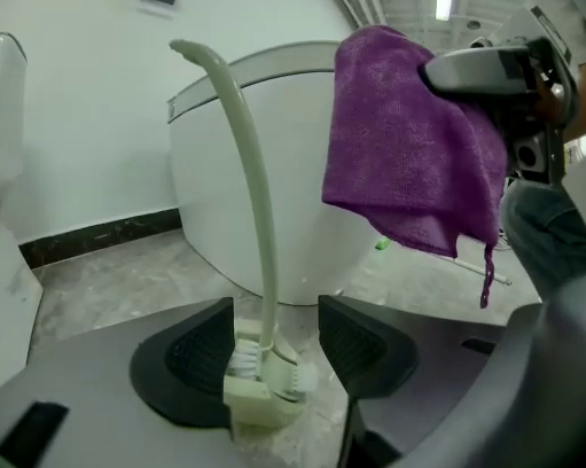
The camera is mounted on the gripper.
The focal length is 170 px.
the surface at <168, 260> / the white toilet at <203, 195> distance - 26.5 cm.
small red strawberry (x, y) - Not in view.
